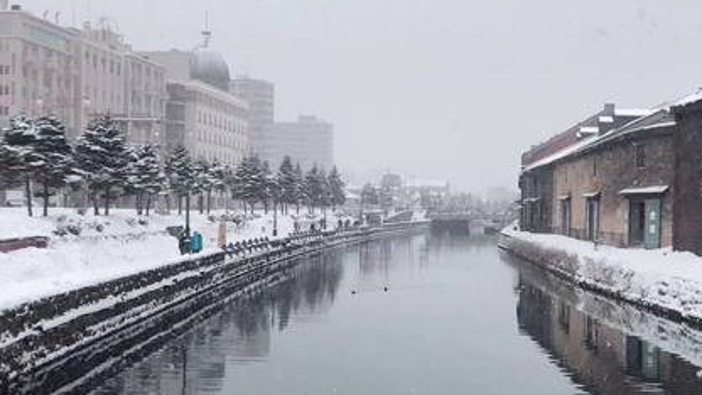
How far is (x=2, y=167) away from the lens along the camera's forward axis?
1988 inches

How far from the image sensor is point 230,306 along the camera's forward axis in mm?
37888

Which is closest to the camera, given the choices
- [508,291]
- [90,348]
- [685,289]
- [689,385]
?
[689,385]

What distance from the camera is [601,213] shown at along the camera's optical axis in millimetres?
59381

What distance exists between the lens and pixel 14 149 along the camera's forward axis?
163ft

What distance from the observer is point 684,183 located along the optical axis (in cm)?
4173

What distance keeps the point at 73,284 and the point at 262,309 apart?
1249cm

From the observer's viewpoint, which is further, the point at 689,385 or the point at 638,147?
the point at 638,147

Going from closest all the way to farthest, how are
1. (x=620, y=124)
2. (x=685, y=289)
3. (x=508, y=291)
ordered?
(x=685, y=289) → (x=508, y=291) → (x=620, y=124)

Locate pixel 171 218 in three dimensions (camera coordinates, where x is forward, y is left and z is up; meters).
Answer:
(71.67, 13.69, -1.61)

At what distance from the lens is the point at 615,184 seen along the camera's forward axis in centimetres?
5654

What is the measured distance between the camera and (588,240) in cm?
6301

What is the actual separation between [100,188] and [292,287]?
19591 mm

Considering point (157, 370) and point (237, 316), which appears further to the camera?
point (237, 316)

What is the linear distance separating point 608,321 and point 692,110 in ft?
40.7

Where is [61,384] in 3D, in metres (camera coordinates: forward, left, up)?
(20.67, 6.42, -4.13)

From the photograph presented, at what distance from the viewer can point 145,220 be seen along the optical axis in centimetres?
6291

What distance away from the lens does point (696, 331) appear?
3022cm

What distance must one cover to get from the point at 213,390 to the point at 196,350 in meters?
5.99

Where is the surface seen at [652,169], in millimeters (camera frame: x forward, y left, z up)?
(50440, -15843, 1449)

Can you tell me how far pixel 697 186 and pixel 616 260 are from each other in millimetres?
4864

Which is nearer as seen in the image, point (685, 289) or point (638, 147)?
point (685, 289)

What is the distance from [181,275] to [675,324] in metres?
18.6
